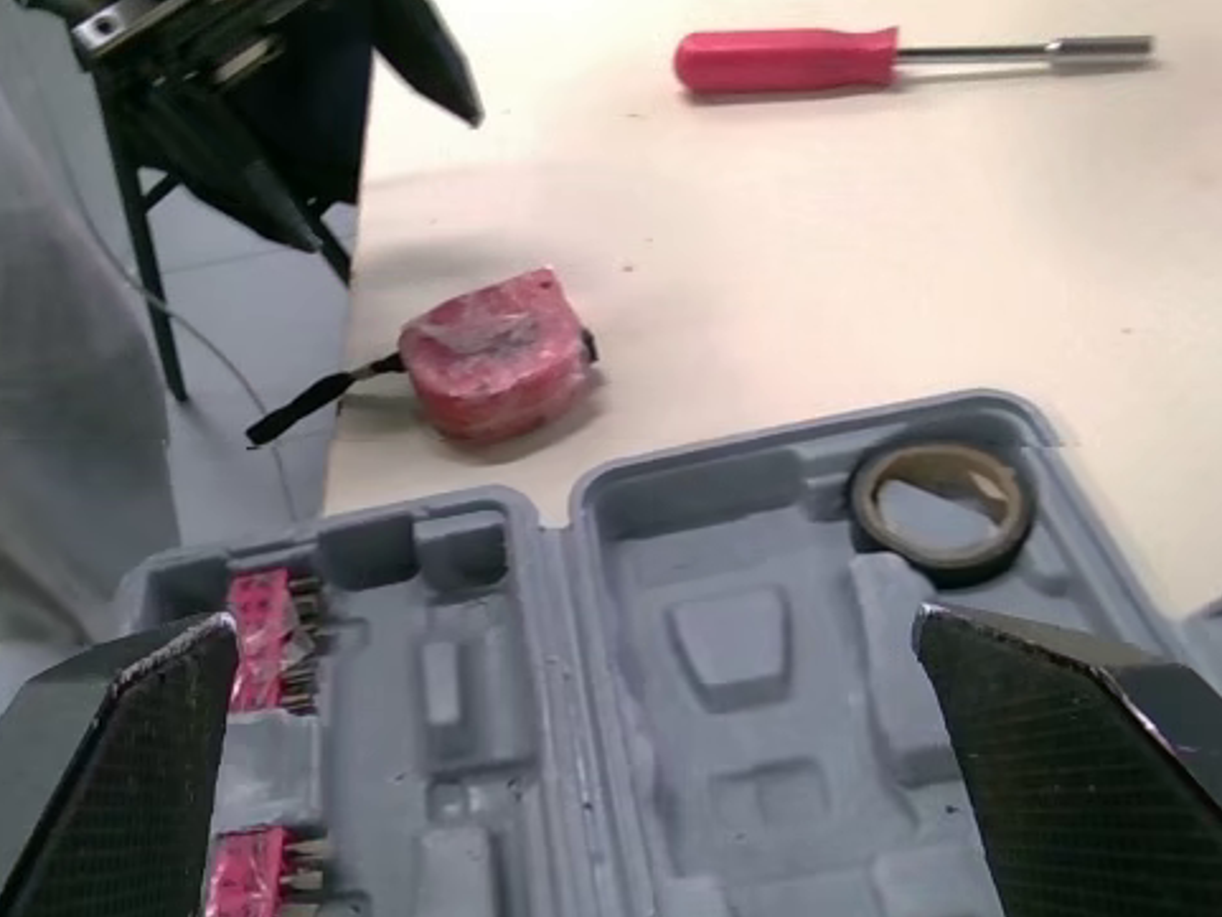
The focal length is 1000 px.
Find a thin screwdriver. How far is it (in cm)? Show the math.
Location: (781, 59)
Opposite edges: (674, 64), (1151, 48)
Span in the image = √((1151 − 674)² + (64 − 48)²) = 477 px
Real span ≈ 18.5 cm
Distance from the camera = focal length × real span / span in the image = 1000 × 18.5 / 477 = 38.8 cm
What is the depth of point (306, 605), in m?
0.272
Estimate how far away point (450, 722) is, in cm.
25.1
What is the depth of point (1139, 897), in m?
0.068
